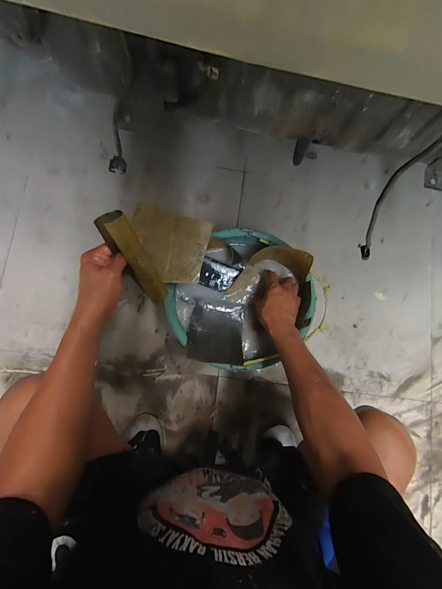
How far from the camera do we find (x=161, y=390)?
2.396 ft

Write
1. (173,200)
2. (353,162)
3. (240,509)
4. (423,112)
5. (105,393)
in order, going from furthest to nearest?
(353,162) > (173,200) > (105,393) > (423,112) > (240,509)

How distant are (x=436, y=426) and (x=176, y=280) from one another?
827 millimetres

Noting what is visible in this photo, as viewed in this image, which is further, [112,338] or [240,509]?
[112,338]

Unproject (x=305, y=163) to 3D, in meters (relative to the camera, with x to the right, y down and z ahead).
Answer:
(0.258, -0.401, 0.850)

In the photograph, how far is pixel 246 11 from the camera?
125 millimetres

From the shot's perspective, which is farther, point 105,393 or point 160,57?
point 105,393

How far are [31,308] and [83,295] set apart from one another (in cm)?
49.6

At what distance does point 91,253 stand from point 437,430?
0.967 metres

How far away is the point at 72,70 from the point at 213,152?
0.496 metres

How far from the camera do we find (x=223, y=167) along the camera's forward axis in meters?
0.826

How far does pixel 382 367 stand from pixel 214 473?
613 millimetres

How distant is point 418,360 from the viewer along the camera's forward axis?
807 millimetres

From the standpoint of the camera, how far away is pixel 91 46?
0.342m

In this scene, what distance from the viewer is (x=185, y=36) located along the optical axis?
14.2 centimetres

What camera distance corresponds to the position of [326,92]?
0.362m

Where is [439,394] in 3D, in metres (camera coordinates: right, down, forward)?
(0.628, 0.288, 0.799)

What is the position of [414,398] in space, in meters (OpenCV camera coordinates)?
(0.547, 0.293, 0.785)

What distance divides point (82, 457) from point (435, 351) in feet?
3.039

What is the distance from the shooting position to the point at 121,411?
0.714m

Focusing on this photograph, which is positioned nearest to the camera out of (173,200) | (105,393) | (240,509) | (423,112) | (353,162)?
(240,509)

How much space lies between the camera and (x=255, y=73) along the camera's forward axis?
349 millimetres
